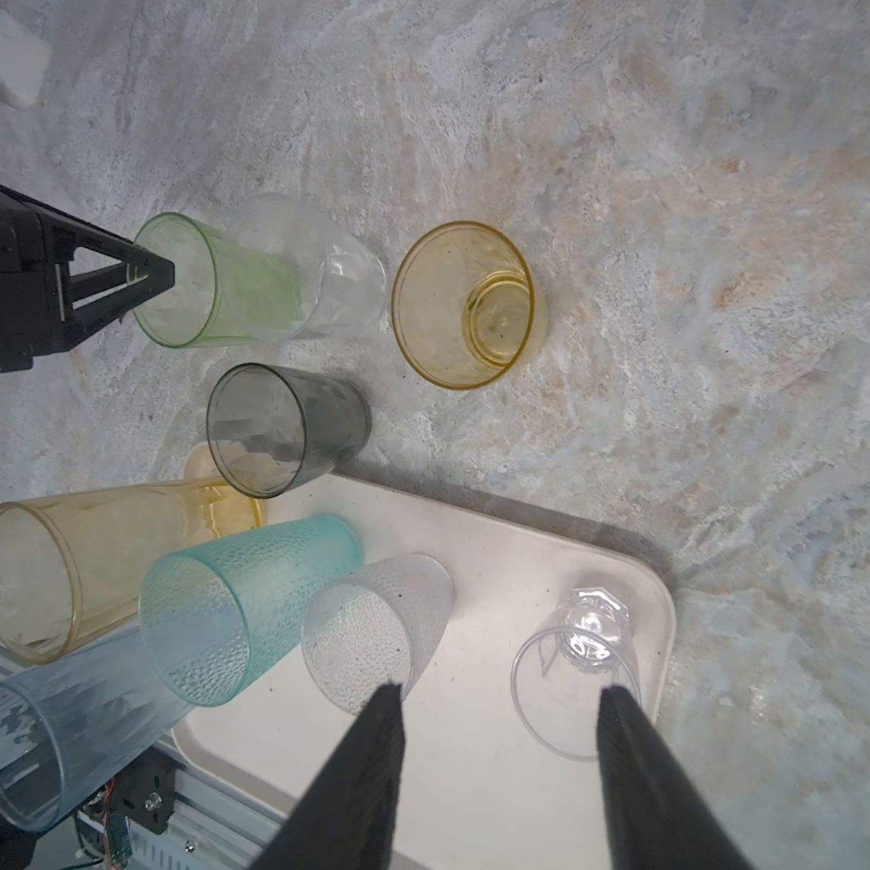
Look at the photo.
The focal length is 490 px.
**Question:** Which image half, left or right, should the arm drop a lid in so it shares a side with the pale blue tumbler near x=226, y=593?
**Answer:** left

**Question:** Suppose the frame gets spun around a half turn. Would the pale blue tumbler near x=226, y=593 then be to the left or right of the tall amber tumbler near x=67, y=554?
**Answer:** left

**Question:** Of the two upright gridlines in a rule-of-thirds overlay, which one, right or left, is more distant from the tall amber tumbler near x=67, y=554?
**Answer:** right

